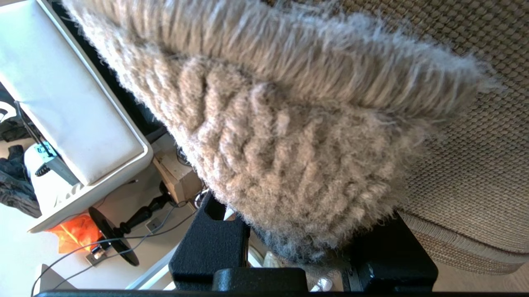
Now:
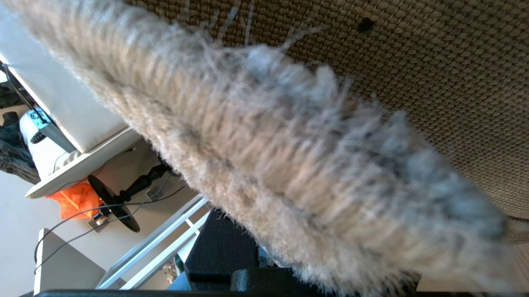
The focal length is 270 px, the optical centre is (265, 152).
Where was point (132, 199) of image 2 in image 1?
[132, 232]
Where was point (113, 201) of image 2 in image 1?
[113, 233]
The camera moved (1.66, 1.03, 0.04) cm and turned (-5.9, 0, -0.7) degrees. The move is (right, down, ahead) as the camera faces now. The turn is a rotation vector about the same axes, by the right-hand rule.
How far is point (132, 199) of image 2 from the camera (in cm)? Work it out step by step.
In image 1: (132, 232)
Lens distortion: small
Corrected for the turn = (132, 232) rotated by (5.9, 0, 0.7) degrees = (134, 201)
Parallax in x = 134 - 132 = 2 px, too small to triangulate
Depth ≈ 153.5 cm
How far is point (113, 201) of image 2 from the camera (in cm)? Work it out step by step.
In image 1: (113, 233)
Lens distortion: small
Corrected for the turn = (113, 233) rotated by (5.9, 0, 0.7) degrees = (116, 202)
Parallax in x = 116 - 113 = 3 px, too small to triangulate
Depth ≈ 143.8 cm
